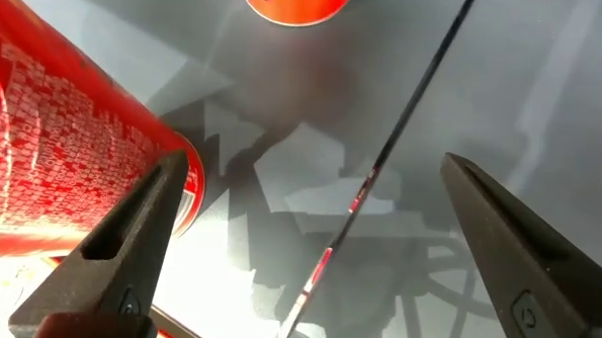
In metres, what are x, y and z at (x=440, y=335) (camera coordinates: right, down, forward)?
(0.071, 0.085, 0.171)

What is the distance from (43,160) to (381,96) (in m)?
0.18

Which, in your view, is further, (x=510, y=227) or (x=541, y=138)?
(x=541, y=138)

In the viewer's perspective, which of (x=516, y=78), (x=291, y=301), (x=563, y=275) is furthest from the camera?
(x=516, y=78)

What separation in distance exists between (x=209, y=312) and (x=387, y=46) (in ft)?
0.64

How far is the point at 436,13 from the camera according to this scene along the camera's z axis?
22.8 centimetres

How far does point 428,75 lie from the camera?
0.21 metres

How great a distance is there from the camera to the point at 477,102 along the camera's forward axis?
209 millimetres

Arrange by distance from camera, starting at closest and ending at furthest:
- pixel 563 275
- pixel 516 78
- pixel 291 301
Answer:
pixel 563 275, pixel 291 301, pixel 516 78

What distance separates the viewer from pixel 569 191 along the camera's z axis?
0.634ft

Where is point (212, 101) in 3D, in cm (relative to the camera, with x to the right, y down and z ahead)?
(-5.6, -4.2, 20.7)

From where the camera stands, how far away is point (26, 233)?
9.2cm

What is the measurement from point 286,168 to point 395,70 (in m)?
0.10

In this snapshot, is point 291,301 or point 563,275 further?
point 291,301

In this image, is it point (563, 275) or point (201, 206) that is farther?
point (201, 206)

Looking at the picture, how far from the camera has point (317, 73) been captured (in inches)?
8.43

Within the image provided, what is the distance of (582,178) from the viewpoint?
0.20 m

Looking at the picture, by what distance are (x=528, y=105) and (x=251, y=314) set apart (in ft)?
0.68

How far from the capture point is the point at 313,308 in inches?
6.86

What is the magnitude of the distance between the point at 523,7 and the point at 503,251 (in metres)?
0.22

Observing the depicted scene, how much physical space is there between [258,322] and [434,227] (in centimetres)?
10.9

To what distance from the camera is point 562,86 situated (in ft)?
0.70

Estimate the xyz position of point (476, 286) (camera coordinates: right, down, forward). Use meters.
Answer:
(0.093, 0.063, 0.178)
